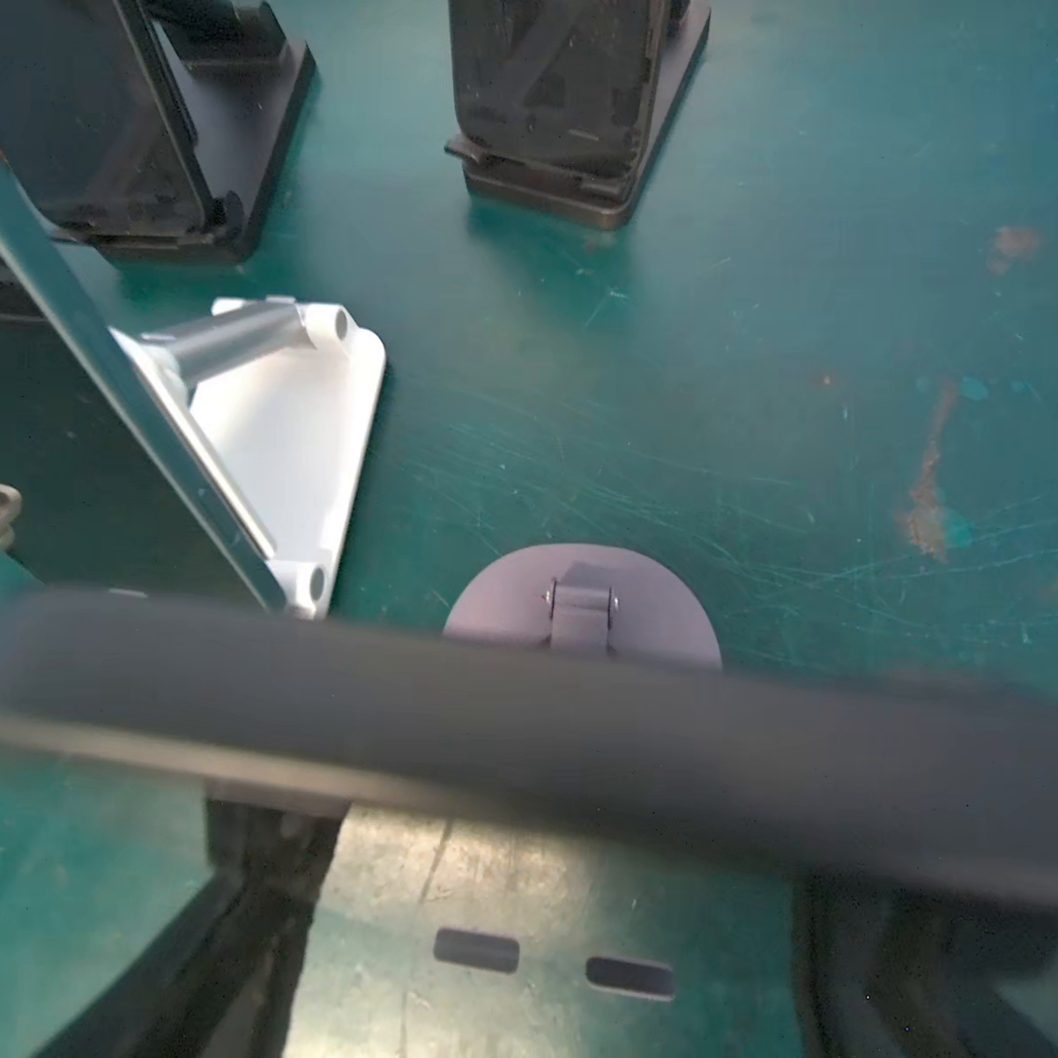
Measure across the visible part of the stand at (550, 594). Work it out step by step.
Actual size ~ 7.2 cm
Edges: (467, 585), (704, 612)
Apparent size = sqrt((704 - 467)**2 + (612 - 585)**2) = 239 px
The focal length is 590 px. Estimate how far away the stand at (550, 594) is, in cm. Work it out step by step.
Distance from the camera = focal length * actual size / apparent size = 590 * 7.2 / 239 = 17.8 cm
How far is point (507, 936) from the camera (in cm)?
15.3
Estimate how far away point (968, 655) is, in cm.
16.6
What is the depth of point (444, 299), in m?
0.23
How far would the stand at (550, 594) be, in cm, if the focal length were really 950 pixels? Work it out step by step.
Distance from the camera = focal length * actual size / apparent size = 950 * 7.2 / 239 = 28.6 cm
